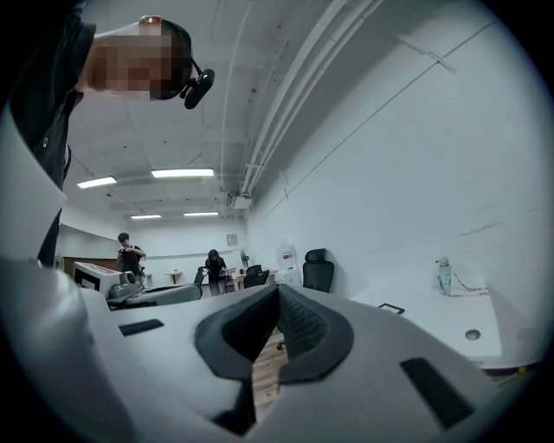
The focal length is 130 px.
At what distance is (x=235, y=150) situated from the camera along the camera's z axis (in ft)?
9.195

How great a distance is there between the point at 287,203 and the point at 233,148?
1.885 meters

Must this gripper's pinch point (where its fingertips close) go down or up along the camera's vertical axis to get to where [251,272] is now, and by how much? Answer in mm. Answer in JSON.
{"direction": "down", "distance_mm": 861}

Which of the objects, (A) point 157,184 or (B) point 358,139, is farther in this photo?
(A) point 157,184

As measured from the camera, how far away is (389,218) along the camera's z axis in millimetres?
836

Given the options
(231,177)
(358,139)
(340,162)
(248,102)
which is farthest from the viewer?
(231,177)

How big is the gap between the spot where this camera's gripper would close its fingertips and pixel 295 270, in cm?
218.0

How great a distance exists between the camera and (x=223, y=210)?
202.67 inches

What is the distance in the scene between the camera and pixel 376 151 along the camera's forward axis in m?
0.861

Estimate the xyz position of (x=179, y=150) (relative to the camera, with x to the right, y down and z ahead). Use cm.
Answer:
(-223.2, -155.0, 235.2)

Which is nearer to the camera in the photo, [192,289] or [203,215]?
[192,289]

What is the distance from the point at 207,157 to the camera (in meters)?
2.760

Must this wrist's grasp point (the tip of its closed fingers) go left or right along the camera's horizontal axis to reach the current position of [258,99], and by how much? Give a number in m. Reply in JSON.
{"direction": "left", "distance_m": 0.319}

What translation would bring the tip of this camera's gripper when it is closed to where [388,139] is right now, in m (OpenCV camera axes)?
(0.879, -0.681, 0.643)

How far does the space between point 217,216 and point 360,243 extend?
18.593ft

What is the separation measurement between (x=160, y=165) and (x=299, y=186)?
346.0 centimetres

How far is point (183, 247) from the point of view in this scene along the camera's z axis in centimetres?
485.2

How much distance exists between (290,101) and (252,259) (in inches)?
204.38

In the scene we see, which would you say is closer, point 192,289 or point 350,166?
point 192,289

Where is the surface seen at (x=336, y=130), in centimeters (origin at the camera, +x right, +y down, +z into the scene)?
(64.5, -98.2, 120.6)

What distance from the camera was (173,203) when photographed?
13.727 feet

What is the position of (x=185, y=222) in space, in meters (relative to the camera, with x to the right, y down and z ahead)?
(-4.078, 0.168, 5.077)

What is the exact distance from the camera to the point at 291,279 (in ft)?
6.669

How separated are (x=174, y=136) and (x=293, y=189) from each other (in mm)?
2678

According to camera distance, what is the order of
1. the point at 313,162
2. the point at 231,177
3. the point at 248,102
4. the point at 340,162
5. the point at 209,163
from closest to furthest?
the point at 340,162 < the point at 313,162 < the point at 248,102 < the point at 209,163 < the point at 231,177

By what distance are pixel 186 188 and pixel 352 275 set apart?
15.334 ft

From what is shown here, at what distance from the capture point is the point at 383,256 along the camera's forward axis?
881 mm
